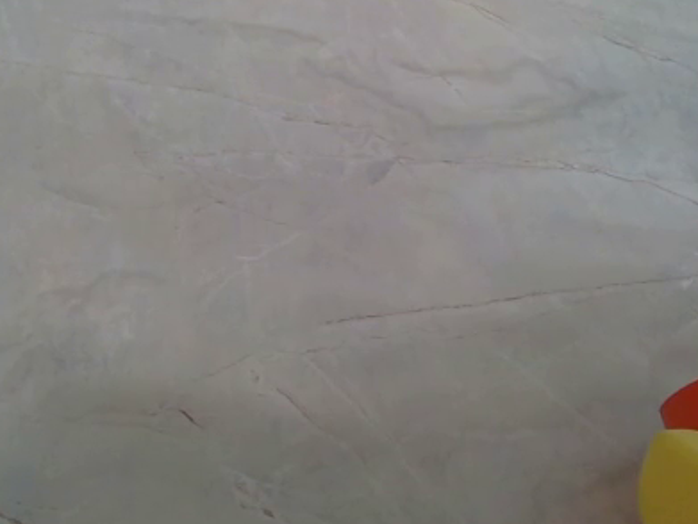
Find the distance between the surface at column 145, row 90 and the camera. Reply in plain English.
About 21.6 cm from the camera.
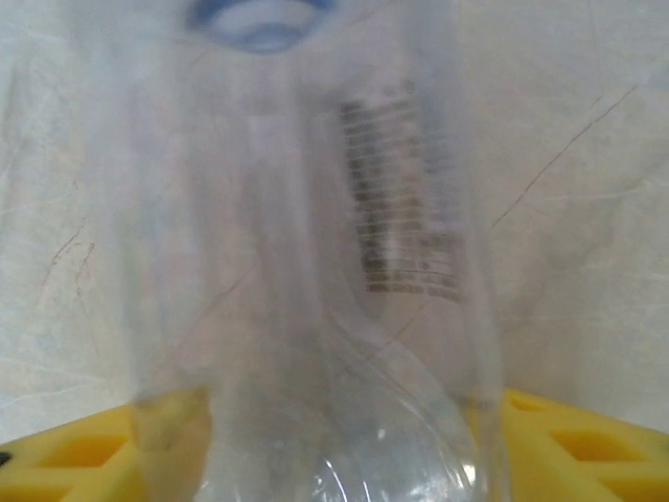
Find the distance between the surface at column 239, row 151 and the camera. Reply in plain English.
About 9.0 cm from the camera.
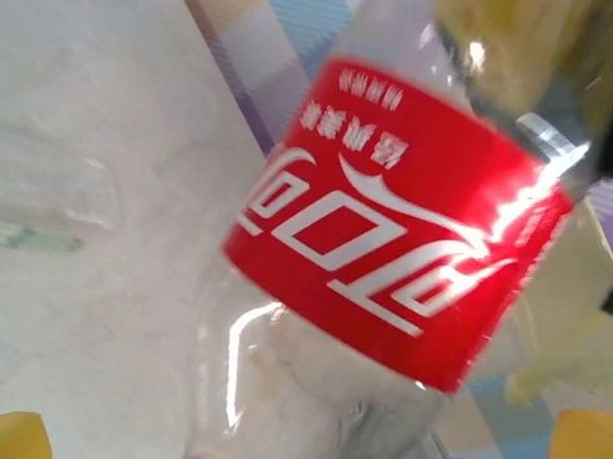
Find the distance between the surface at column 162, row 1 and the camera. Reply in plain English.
About 58.3 cm from the camera.
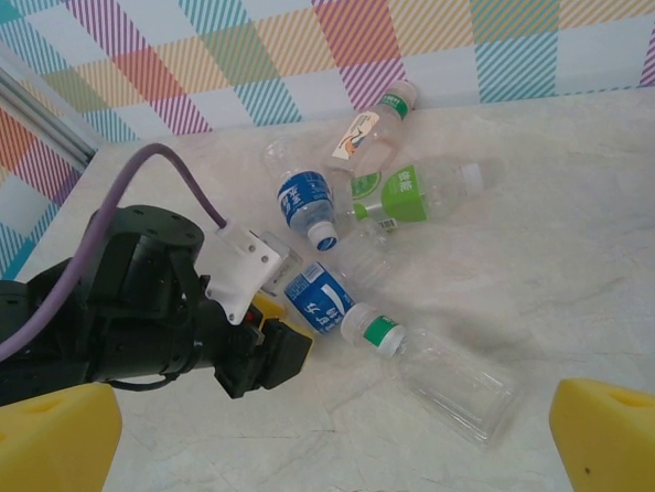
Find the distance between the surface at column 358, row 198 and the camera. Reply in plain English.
About 47.4 cm from the camera.
